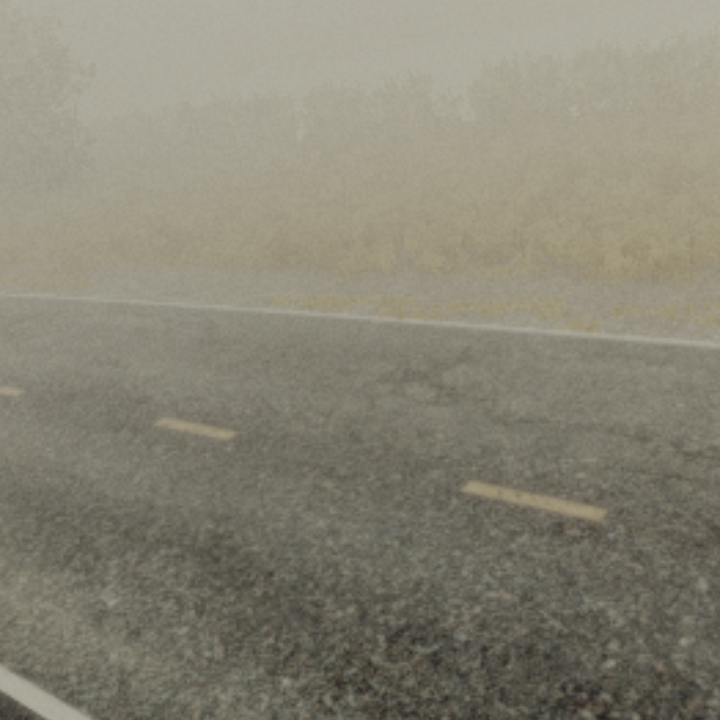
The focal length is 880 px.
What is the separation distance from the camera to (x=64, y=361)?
49.7ft

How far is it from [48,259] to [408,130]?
11.5 m

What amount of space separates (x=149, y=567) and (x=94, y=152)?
34957 millimetres

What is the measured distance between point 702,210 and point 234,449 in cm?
968

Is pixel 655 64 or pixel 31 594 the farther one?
pixel 655 64

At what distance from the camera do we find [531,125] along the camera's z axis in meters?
23.0

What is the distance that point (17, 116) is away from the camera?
3310 cm

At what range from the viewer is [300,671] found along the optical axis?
664 cm

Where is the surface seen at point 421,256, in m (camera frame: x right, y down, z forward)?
(1.17, -1.78, 15.71)

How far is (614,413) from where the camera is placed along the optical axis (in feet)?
29.0

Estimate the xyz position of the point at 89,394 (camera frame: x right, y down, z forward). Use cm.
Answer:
(-382, 55, 1335)

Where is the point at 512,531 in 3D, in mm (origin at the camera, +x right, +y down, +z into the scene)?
(1339, 1493, 7413)

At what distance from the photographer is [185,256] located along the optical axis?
67.4 feet

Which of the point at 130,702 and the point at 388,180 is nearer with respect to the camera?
the point at 130,702

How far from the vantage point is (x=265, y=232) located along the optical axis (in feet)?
63.7

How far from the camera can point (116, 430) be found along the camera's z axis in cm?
1184

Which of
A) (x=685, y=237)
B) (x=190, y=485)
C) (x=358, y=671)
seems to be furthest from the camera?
(x=685, y=237)

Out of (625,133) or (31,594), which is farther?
(625,133)

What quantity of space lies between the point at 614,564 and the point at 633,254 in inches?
315

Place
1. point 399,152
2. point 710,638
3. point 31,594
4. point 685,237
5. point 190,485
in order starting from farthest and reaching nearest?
point 399,152
point 685,237
point 190,485
point 31,594
point 710,638

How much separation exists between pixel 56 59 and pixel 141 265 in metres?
15.7
